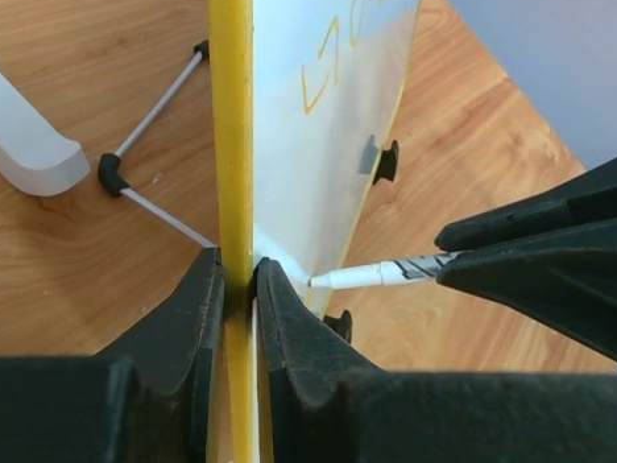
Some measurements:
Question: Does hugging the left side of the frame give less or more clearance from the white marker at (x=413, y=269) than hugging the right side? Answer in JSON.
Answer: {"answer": "more"}

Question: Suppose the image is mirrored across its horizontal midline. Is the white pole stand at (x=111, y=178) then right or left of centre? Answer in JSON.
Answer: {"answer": "left"}

